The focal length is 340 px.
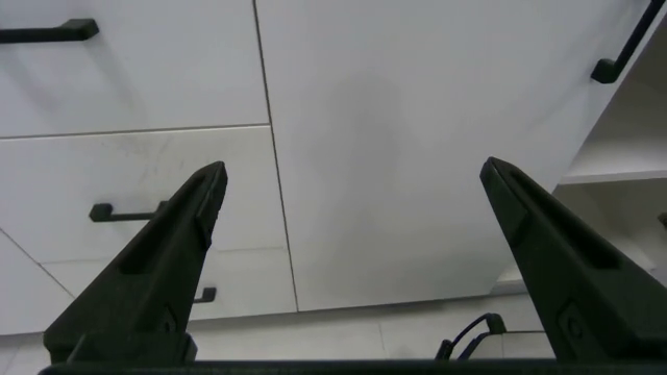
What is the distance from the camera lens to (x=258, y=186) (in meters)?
0.435

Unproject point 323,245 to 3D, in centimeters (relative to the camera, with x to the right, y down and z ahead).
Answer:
(-1.4, 8.3, 52.7)

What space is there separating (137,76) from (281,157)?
166 mm

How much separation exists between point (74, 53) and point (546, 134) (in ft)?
1.691

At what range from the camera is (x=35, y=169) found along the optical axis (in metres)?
0.398

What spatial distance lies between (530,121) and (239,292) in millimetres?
516

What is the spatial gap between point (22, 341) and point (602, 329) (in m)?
1.011

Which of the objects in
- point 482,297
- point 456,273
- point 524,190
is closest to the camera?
point 524,190

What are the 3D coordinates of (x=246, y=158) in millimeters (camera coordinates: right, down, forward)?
(-101, -38, 404)

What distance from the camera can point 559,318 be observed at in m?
0.087

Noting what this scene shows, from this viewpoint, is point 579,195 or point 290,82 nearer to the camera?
point 290,82

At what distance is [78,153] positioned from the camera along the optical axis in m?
0.386

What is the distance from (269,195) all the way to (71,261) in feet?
1.122

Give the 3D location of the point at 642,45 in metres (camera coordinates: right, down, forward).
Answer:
(0.315, -0.148, 0.346)

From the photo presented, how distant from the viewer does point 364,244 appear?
1.750 feet

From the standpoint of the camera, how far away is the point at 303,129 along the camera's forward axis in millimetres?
382

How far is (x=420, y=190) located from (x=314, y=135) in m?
0.170

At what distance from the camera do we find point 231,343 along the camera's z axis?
2.381ft

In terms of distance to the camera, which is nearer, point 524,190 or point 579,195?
point 524,190

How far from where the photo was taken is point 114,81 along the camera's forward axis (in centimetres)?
33.2

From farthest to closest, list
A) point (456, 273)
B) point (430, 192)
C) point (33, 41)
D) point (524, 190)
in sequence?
point (456, 273) → point (430, 192) → point (33, 41) → point (524, 190)

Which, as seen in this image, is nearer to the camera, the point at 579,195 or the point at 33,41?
the point at 33,41

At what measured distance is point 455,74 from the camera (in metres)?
0.353
